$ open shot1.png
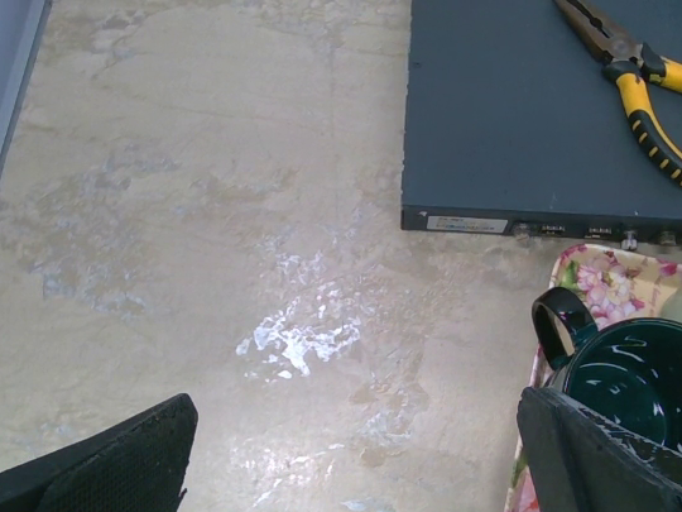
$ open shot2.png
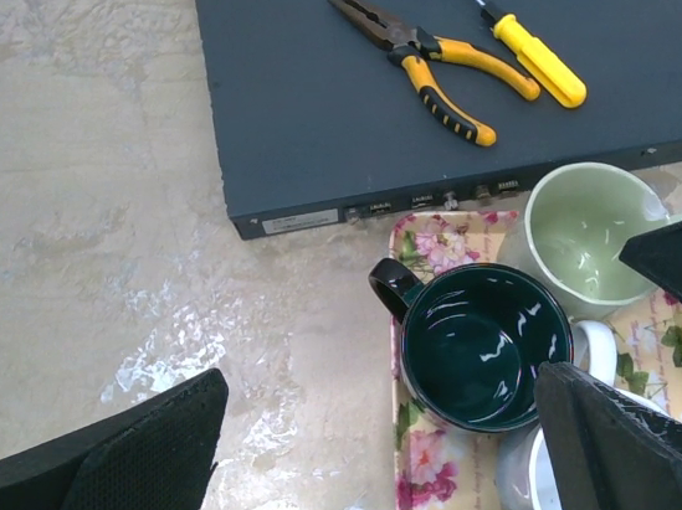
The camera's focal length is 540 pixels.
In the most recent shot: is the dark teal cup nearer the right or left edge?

Right.

